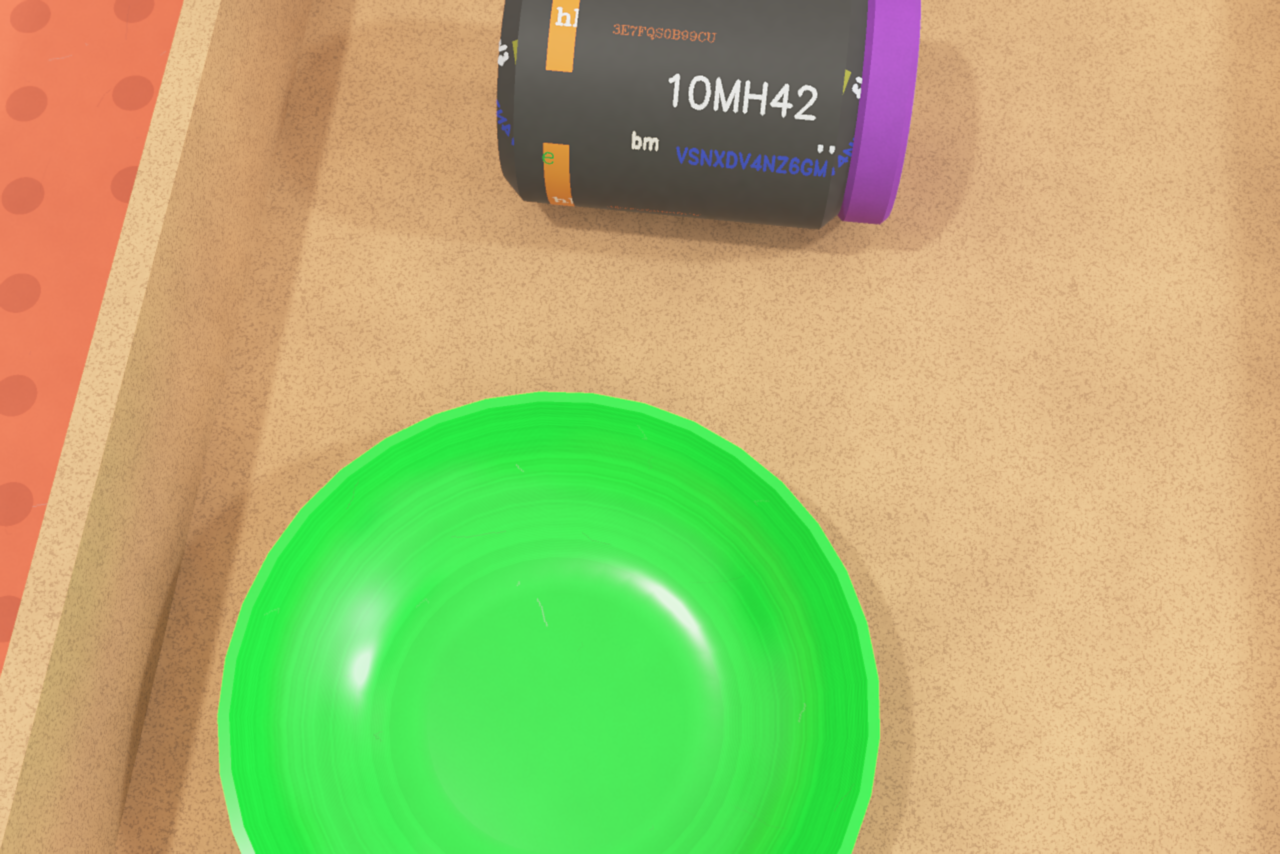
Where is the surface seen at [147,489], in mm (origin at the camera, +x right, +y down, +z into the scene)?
(-135, 17, 401)

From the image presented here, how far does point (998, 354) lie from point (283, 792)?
24.8cm

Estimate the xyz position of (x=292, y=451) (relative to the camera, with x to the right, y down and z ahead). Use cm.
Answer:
(-10.6, 0.7, 44.5)

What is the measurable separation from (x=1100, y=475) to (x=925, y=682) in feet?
0.28

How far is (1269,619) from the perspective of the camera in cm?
42.5

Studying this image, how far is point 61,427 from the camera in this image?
45.2 centimetres

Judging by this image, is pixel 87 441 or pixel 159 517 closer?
pixel 87 441

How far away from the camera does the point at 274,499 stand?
0.44m

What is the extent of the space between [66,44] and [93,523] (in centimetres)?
21.5

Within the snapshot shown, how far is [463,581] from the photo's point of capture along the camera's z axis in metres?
0.42

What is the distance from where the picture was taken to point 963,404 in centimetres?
44.9

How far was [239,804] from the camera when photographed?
0.37 m

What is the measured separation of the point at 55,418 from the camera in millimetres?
453

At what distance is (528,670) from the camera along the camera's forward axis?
417mm

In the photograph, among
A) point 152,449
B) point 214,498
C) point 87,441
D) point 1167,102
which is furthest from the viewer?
point 1167,102

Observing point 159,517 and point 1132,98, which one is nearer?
point 159,517

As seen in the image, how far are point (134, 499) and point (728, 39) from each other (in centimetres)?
20.4

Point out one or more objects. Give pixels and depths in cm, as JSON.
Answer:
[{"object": "jar", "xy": [709, 106], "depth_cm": 40.6}]
